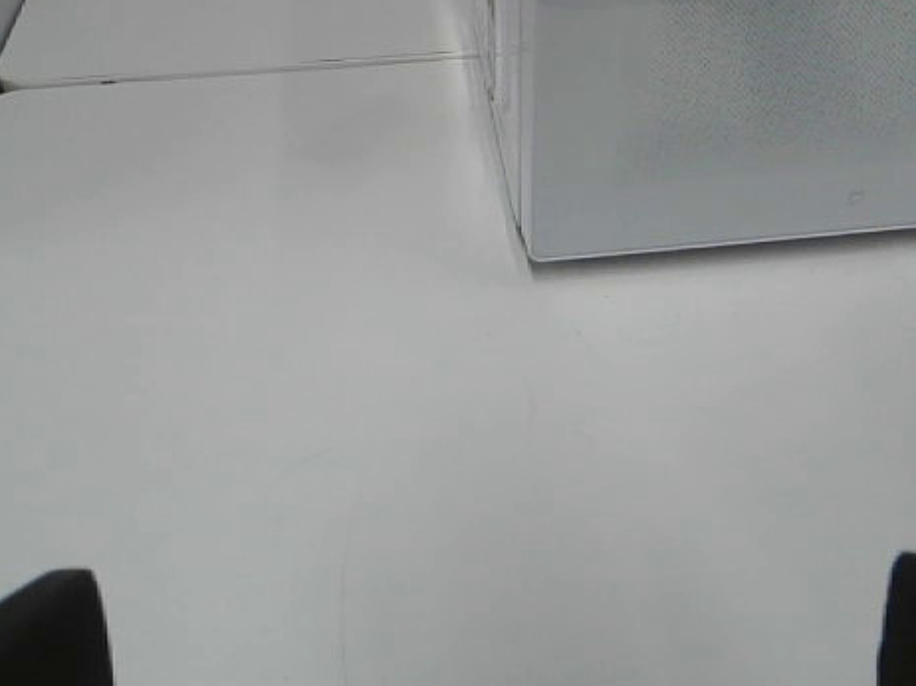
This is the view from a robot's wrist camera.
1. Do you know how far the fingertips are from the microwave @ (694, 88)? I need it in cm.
40.0
